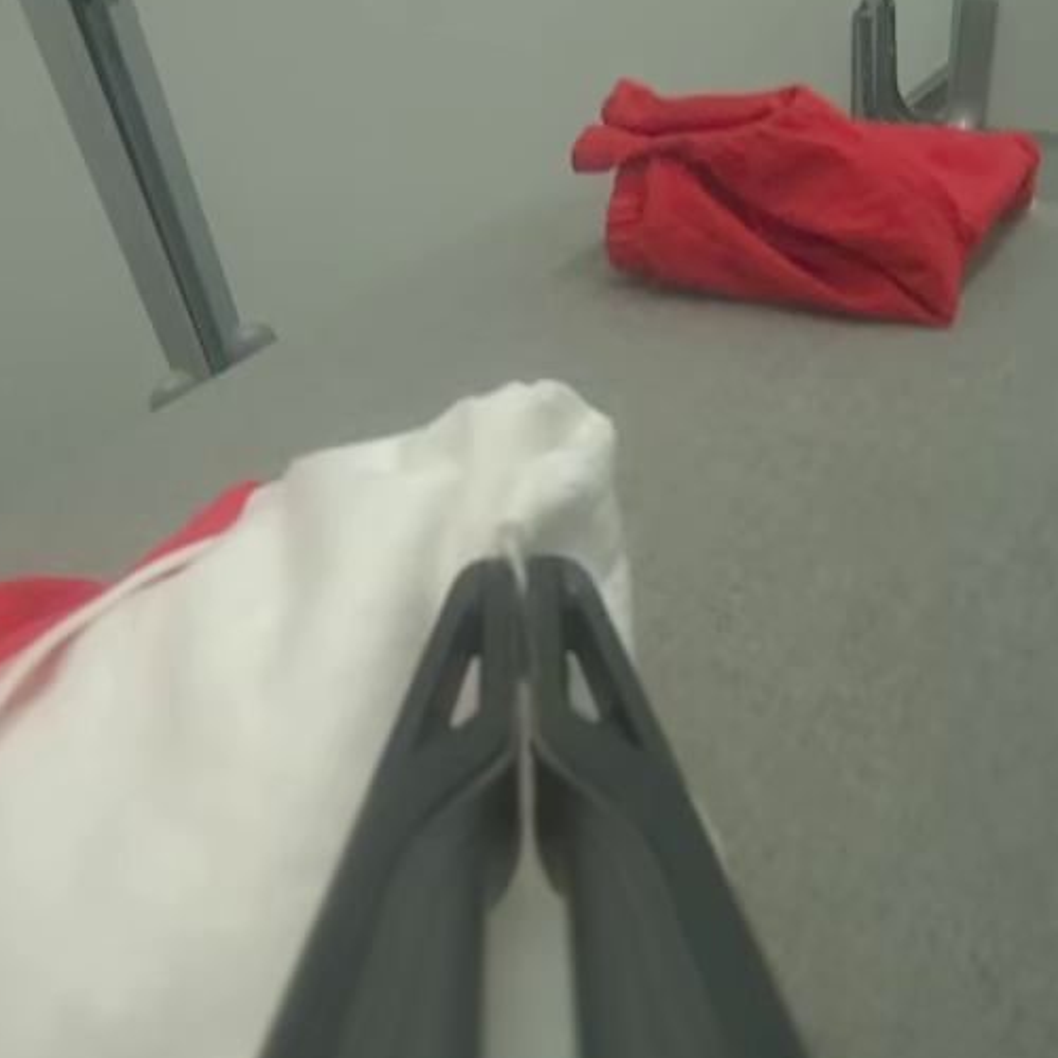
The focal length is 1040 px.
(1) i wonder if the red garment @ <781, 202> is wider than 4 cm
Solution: yes
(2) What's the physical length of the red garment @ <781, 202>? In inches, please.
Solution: approximately 6.2 in
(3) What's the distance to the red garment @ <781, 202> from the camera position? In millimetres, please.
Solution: approximately 359 mm
